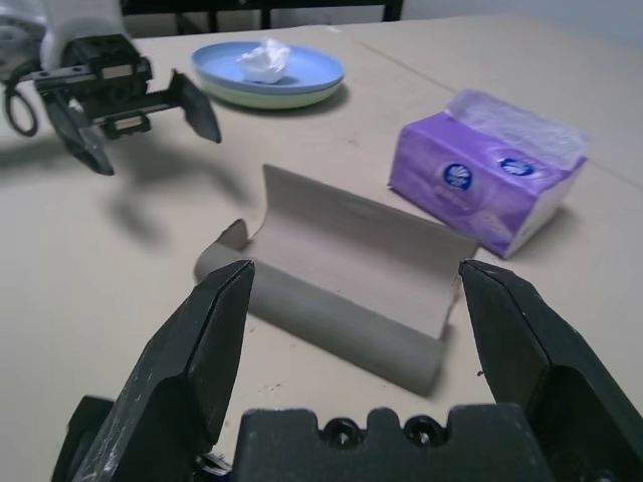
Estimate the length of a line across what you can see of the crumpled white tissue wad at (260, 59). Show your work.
Real span ~ 5.4 cm
Opposite edges: (242, 55), (285, 66)
Apparent span = sqrt((285 - 242)**2 + (66 - 55)**2) = 44 px
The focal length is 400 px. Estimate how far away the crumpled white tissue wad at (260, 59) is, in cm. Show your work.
Depth = focal length * real span / apparent span = 400 * 5.4 / 44 = 49.1 cm
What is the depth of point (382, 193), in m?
0.36
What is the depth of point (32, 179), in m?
0.33
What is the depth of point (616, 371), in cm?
24.2
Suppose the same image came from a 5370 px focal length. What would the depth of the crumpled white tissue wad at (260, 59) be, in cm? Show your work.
Depth = focal length * real span / apparent span = 5370 * 5.4 / 44 = 659.0 cm
